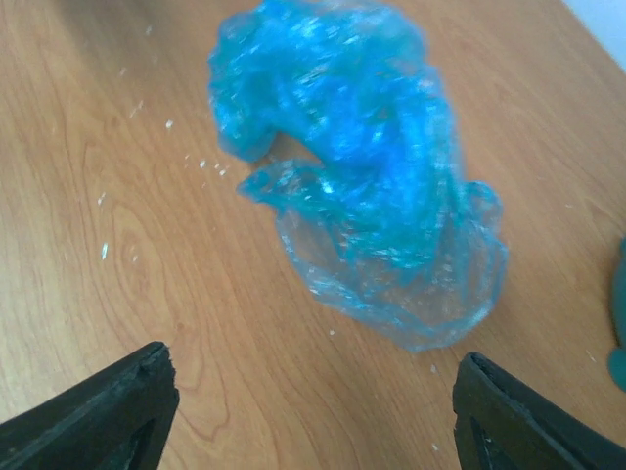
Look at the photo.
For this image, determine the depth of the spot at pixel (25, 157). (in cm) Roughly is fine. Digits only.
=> 25
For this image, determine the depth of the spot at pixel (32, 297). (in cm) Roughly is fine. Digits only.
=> 22
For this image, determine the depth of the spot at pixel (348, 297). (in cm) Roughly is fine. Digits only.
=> 27
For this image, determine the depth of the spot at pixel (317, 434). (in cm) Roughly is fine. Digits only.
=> 23
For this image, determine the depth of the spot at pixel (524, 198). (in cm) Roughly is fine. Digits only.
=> 34
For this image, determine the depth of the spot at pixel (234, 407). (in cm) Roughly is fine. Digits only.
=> 23
